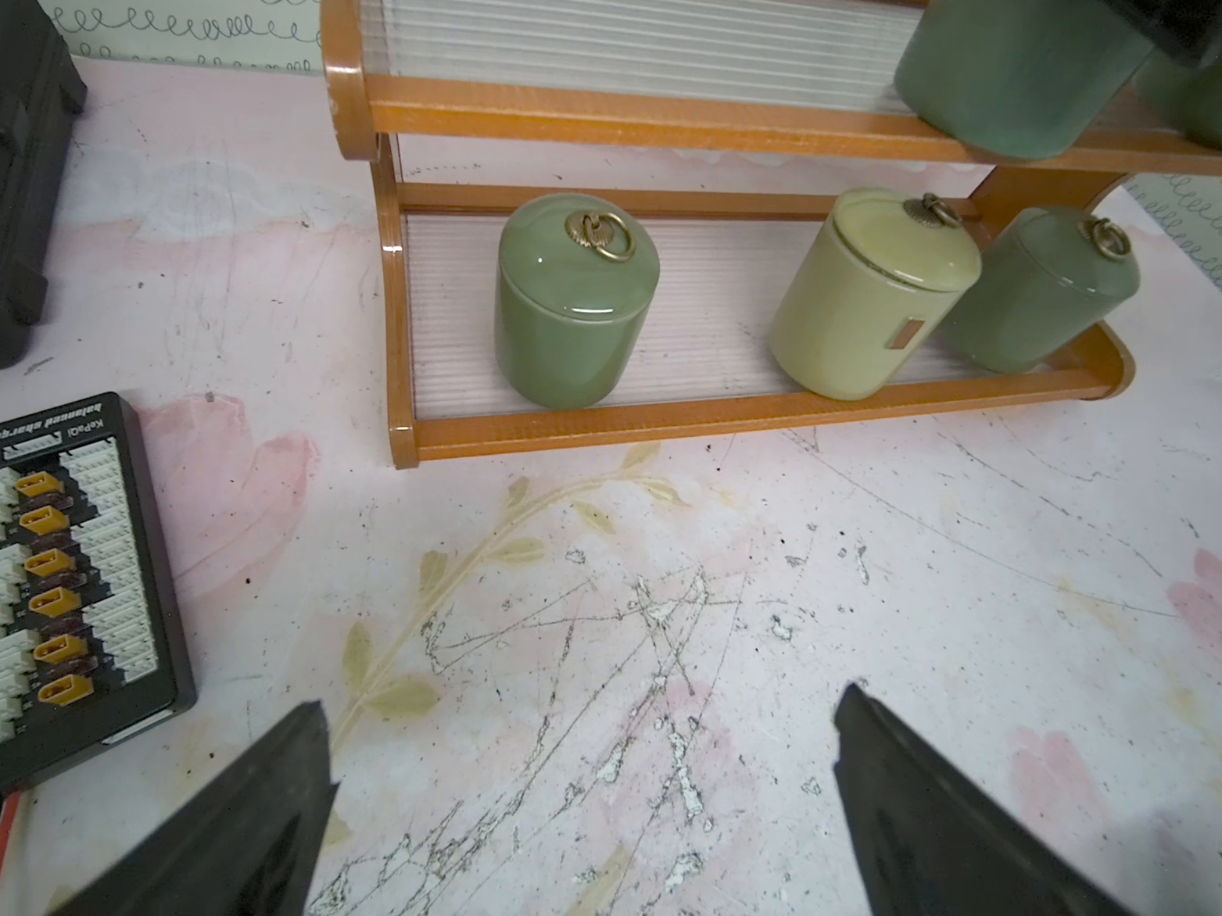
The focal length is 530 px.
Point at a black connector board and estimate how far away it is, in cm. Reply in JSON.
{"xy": [62, 637], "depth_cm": 19.8}
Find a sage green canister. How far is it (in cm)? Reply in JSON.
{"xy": [578, 259], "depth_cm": 22.3}
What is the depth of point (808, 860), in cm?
22.6
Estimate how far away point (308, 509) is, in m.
0.257
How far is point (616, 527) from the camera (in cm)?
28.2
